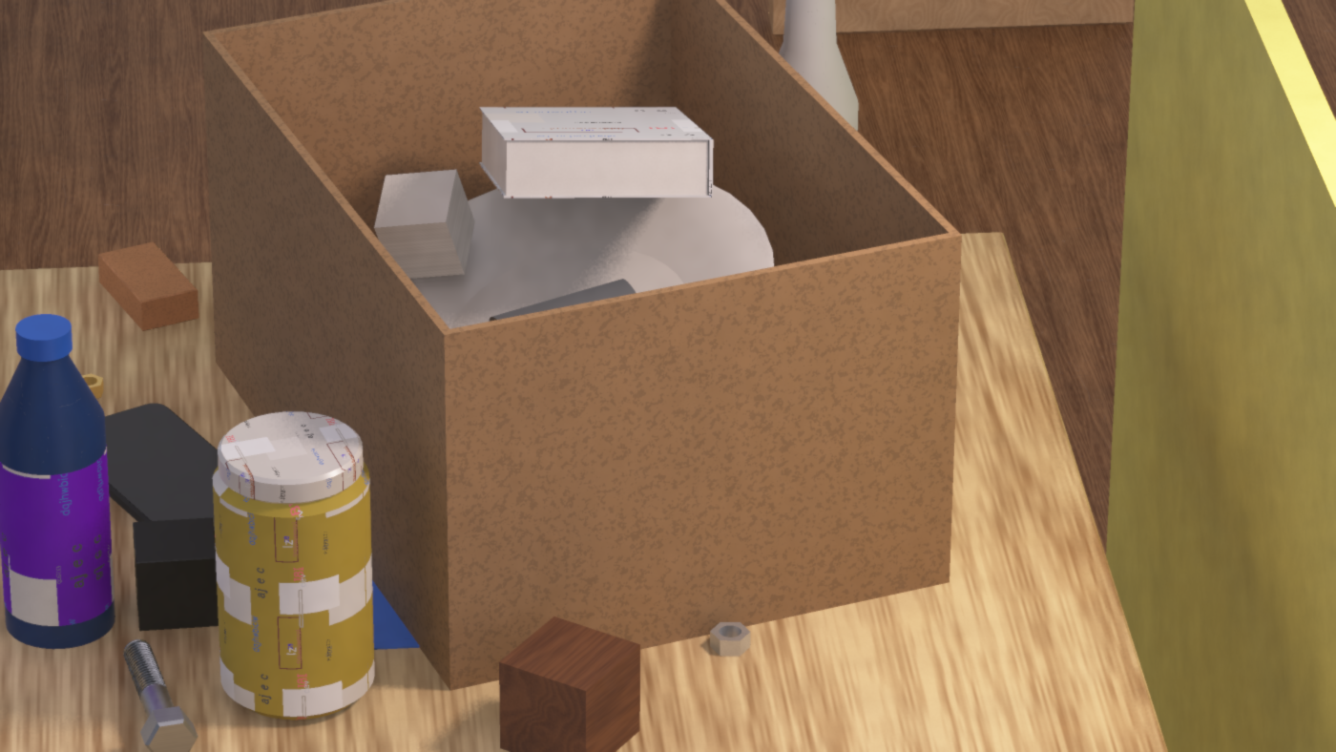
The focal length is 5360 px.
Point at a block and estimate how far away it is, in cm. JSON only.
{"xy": [426, 222], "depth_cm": 308.5}
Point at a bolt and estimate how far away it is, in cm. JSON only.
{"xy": [157, 703], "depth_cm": 286.4}
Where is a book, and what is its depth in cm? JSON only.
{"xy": [595, 153], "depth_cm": 299.3}
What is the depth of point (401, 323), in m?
2.87
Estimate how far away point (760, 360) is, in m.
2.90
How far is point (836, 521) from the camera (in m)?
2.96
